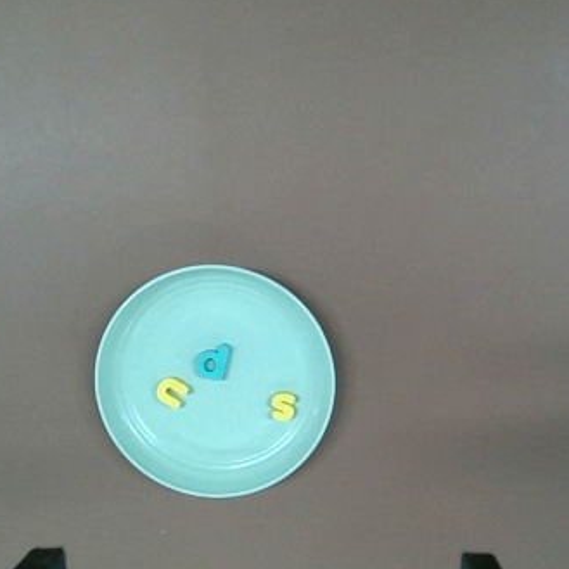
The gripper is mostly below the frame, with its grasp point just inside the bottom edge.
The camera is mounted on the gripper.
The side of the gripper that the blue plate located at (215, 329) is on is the left.
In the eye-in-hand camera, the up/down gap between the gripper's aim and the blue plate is 0.3 inches up.
